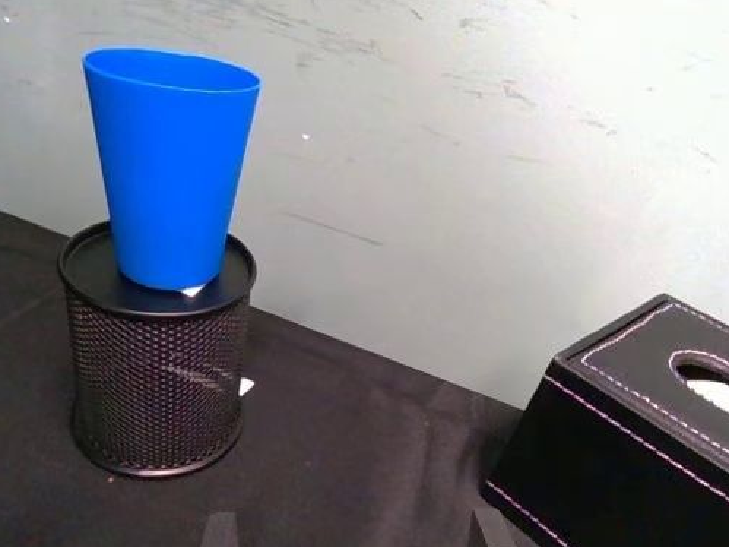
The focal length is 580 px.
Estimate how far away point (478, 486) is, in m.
0.306
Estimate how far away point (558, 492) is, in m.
0.264
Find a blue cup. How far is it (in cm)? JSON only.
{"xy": [171, 114], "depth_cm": 18.7}
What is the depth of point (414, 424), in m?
0.336
